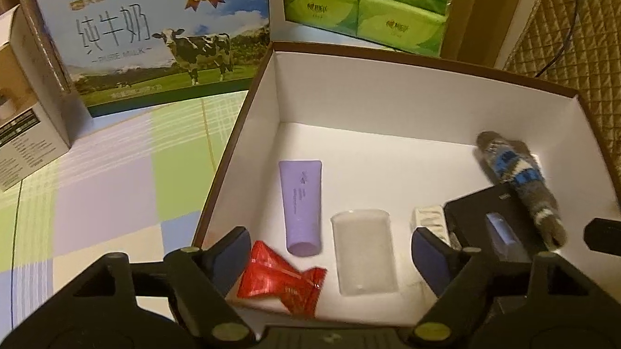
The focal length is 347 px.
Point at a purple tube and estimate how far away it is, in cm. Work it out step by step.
Position in the image: (300, 204)
Edges: (282, 208), (322, 208)
Size in pixels = 322 − 282 = 40 px
True size ≈ 3.7 cm
Depth = focal length × true size ÷ size in pixels = 347 × 3.7 ÷ 40 = 32.1 cm
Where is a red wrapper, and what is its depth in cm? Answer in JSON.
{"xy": [279, 278], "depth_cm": 26.5}
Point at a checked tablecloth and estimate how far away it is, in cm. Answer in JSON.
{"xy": [87, 188], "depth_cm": 33.5}
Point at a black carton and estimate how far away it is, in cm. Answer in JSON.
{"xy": [495, 221], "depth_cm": 28.9}
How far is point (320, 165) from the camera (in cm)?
37.2
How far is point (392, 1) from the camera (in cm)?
45.8
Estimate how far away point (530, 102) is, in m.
0.334
